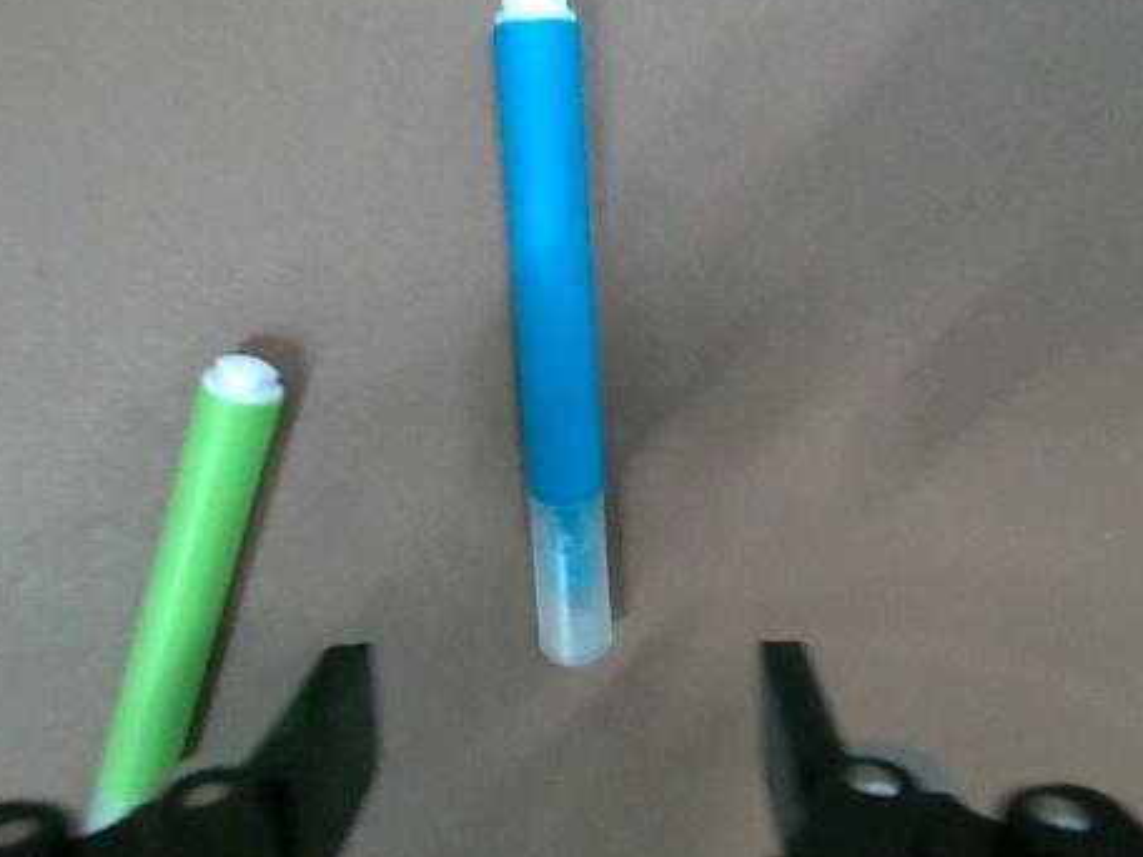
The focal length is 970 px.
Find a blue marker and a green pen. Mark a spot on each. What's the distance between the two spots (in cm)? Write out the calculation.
Blue marker: pixel (557, 316), depth ~ 18.2 cm
Green pen: pixel (196, 565), depth ~ 18.6 cm
Difference across the image ~ 8.5 cm
Depth difference = 18.6 - 18.2 = 0.4 cm
Total distance = sqrt(difference across the image**2 + depth difference**2) = sqrt(8.5**2 + 0.4**2) = 8.5 cm
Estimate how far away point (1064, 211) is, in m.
0.195
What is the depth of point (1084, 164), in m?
0.193
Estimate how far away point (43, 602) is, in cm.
20.0
